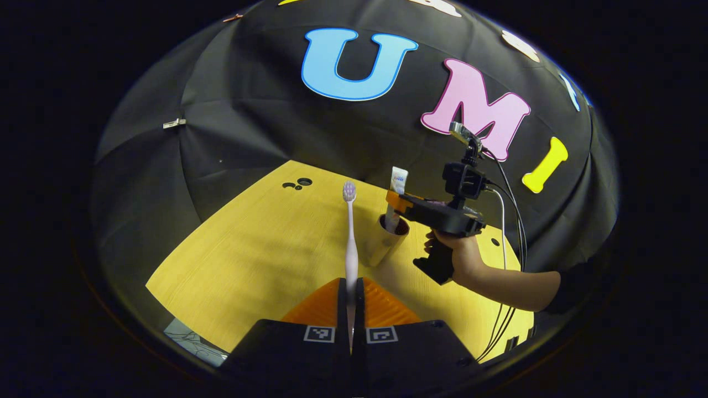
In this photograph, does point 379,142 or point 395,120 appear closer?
point 395,120

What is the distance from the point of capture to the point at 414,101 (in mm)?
404

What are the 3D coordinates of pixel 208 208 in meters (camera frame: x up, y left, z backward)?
(-0.025, 0.621, -0.577)

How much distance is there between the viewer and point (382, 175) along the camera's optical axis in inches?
24.94

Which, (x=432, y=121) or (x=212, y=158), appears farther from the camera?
(x=212, y=158)

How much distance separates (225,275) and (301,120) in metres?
0.57

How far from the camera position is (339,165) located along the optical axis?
0.65 meters

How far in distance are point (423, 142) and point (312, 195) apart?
40.1cm

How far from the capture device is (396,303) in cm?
9.6

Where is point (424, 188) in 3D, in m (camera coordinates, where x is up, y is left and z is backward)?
(0.065, -0.268, -0.620)

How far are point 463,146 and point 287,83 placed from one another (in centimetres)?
61.5

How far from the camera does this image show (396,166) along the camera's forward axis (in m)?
0.59

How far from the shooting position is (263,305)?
0.768ft

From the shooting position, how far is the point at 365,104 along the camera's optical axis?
44.8 centimetres

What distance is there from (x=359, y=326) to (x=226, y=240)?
381 millimetres

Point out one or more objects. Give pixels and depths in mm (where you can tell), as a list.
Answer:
- white toothpaste tube (397, 187)
- yellow table (249, 260): 304 mm
- tan cup (381, 246): 352 mm
- white toothbrush (350, 237)

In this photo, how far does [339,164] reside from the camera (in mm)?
649

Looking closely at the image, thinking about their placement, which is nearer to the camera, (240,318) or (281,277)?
(240,318)
